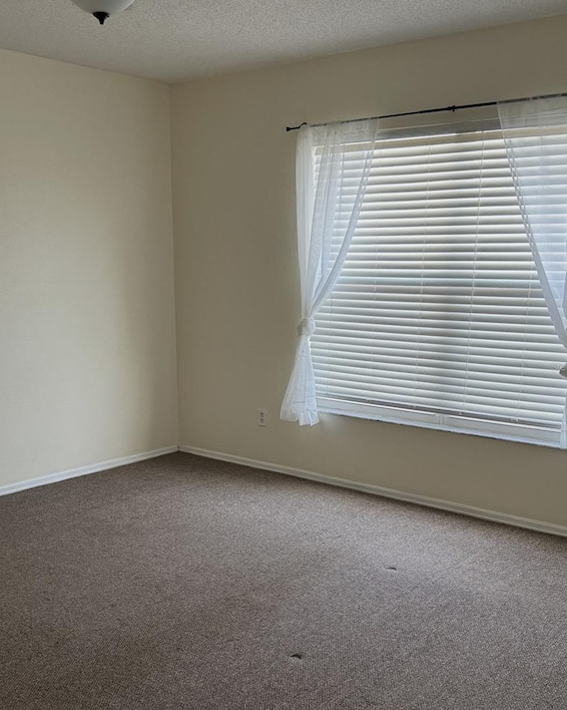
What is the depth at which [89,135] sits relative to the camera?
505cm

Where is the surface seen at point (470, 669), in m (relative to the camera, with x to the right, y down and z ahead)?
(0.70, 1.18, 2.75)

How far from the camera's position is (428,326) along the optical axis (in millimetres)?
4426

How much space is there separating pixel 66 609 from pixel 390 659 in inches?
55.5

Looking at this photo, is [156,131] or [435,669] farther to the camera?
[156,131]

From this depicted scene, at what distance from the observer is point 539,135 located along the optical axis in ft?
12.8

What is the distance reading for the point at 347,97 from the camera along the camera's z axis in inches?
183

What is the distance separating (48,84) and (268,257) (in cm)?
180

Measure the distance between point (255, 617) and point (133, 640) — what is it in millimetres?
522

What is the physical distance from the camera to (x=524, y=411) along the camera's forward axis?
4109 mm

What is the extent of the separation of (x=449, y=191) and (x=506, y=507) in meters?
1.85

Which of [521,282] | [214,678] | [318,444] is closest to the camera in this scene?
[214,678]

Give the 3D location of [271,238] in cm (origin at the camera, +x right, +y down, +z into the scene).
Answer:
(-8, -80, 510)

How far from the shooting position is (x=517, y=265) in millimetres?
4066

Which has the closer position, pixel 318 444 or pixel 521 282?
pixel 521 282

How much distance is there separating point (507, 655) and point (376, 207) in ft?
8.87

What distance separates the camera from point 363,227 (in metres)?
4.64

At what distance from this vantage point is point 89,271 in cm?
513

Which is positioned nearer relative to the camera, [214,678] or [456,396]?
[214,678]

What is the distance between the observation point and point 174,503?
4.57 m

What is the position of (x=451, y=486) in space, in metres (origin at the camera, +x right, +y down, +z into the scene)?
(1.01, 0.79, 4.42)

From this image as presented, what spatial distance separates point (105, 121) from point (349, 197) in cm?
183

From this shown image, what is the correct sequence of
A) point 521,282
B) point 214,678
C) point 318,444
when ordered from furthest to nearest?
point 318,444 > point 521,282 > point 214,678
